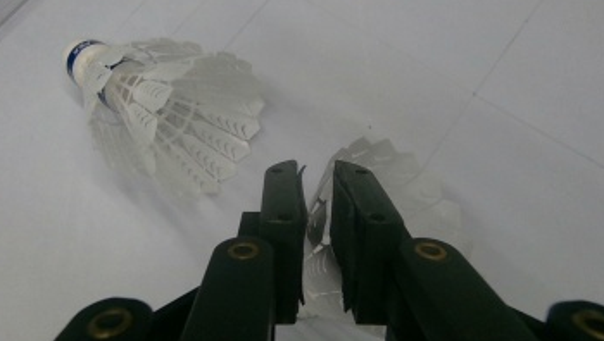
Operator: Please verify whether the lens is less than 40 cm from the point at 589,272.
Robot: Yes.
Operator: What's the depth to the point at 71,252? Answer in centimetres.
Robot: The depth of the point at 71,252 is 17 cm.
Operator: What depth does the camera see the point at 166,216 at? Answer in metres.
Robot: Along the camera's viewing axis, the point at 166,216 is 0.18 m out.
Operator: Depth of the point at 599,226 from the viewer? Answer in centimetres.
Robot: Relative to the camera, the point at 599,226 sits at a depth of 16 cm.
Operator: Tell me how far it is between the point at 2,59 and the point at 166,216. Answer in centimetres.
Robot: Going straight from the point at 2,59 to the point at 166,216 covers 14 cm.
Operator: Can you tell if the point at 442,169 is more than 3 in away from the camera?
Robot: Yes.
